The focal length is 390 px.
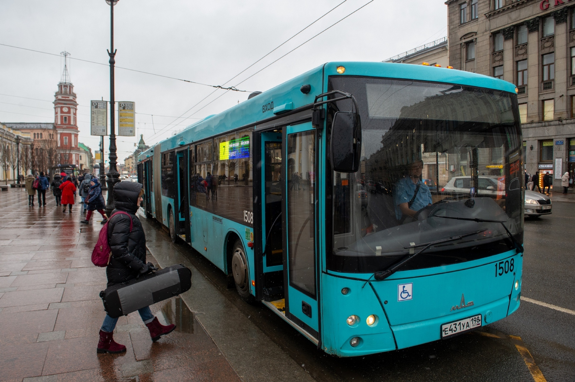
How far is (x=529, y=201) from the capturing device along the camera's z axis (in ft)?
44.0

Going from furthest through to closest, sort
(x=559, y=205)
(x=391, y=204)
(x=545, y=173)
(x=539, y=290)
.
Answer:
(x=545, y=173)
(x=559, y=205)
(x=539, y=290)
(x=391, y=204)

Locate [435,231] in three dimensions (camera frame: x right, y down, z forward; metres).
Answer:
(1.29, 0.35, 3.42)

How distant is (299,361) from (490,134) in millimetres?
2910

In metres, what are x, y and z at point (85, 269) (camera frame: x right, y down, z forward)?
(-3.81, 1.48, 7.41)

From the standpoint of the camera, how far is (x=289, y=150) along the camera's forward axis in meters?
4.08

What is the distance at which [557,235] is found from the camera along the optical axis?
33.7 ft

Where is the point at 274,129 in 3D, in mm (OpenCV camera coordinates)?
(-152, -707, 4531)

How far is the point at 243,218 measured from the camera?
5.25m

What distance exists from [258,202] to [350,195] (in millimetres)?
1741

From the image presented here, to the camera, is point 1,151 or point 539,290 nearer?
point 539,290

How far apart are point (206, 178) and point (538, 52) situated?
32.6 metres

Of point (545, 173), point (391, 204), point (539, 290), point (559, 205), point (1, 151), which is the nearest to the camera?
point (391, 204)

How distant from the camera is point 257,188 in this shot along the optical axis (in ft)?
15.7

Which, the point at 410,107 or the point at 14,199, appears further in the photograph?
the point at 14,199

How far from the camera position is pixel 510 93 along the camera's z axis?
4.04 m

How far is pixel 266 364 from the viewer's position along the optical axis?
151 inches

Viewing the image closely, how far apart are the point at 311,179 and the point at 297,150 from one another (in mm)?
418

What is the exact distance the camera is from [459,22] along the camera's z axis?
35.4 meters

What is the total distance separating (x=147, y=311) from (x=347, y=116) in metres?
2.98

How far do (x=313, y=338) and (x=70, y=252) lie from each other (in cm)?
744

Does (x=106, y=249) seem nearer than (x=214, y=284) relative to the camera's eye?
Yes

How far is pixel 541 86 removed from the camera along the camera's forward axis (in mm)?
30250
